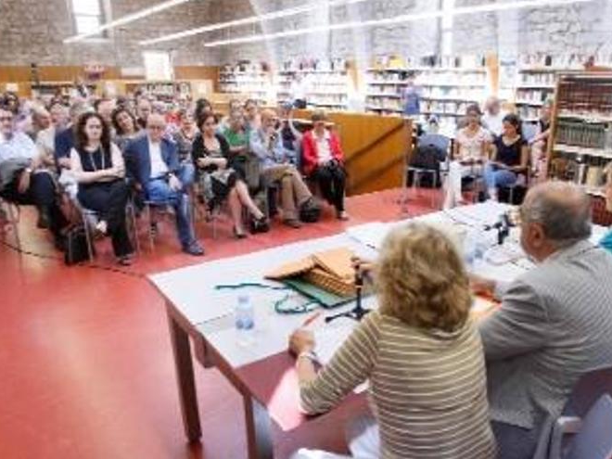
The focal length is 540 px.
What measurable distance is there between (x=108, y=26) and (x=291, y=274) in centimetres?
1768

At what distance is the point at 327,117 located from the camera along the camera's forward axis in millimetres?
7580

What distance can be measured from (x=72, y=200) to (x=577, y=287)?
15.1 feet

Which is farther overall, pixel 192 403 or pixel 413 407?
pixel 192 403

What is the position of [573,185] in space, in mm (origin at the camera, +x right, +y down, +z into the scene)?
(734, -120, 1428)

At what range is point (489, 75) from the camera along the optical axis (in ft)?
35.8

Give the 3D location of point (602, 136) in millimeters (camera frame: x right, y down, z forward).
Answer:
(2722, -853, 4763)

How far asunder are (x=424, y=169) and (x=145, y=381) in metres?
4.78

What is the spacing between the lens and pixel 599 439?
1.28 metres

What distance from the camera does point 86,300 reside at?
4.11 meters

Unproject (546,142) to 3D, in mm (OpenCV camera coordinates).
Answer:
(2668, -967, 5793)

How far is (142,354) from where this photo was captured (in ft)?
10.6

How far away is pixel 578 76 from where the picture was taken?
4915mm

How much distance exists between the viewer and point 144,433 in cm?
251

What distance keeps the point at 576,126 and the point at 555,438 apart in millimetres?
4499

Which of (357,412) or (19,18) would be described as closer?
(357,412)

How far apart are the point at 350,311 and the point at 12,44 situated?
20142 millimetres

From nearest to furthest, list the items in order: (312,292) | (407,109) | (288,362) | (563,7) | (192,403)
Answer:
(288,362), (312,292), (192,403), (563,7), (407,109)

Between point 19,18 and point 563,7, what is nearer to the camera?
point 563,7

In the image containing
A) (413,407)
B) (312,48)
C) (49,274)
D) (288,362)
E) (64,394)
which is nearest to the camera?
(413,407)

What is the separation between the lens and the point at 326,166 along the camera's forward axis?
6.14 meters

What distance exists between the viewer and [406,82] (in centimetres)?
1296

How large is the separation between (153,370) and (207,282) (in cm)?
112
